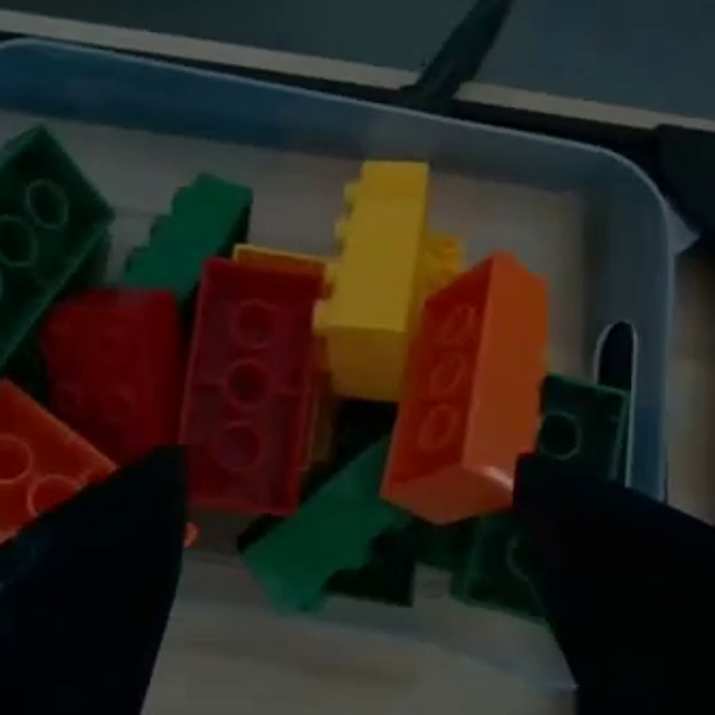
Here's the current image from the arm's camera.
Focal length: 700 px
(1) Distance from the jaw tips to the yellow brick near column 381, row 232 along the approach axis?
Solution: 9.2 centimeters
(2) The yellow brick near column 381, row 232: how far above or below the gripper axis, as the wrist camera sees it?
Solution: 2.0 centimeters up
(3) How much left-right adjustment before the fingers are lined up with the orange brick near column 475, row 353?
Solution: 3.2 centimeters to the right
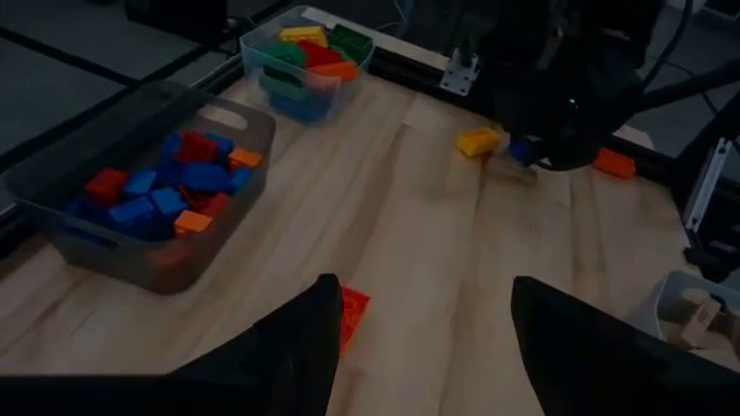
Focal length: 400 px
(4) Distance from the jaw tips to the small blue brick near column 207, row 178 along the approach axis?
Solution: 29.8 centimeters
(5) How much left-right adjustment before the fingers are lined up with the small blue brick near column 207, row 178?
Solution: 20.1 centimeters to the left
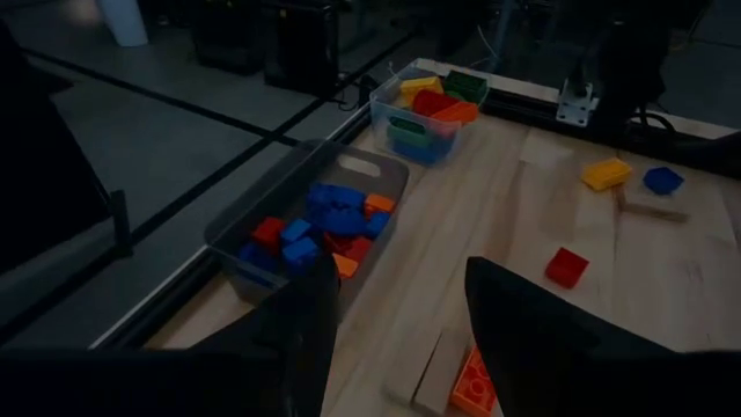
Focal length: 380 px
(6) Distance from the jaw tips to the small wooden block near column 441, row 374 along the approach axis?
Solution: 15.5 centimeters
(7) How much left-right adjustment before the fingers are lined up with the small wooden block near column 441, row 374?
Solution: 4.8 centimeters to the right
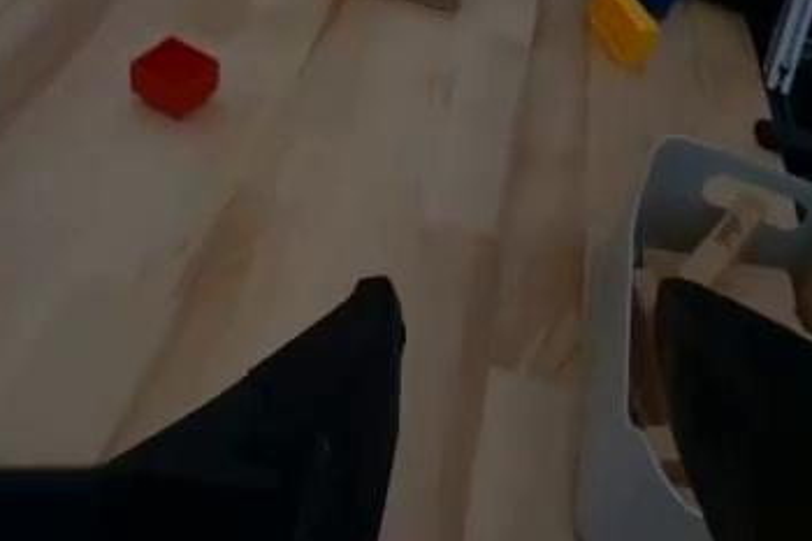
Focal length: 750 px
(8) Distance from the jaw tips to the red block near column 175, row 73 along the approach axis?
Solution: 28.5 centimeters
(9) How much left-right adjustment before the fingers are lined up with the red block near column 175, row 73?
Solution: 16.1 centimeters to the left
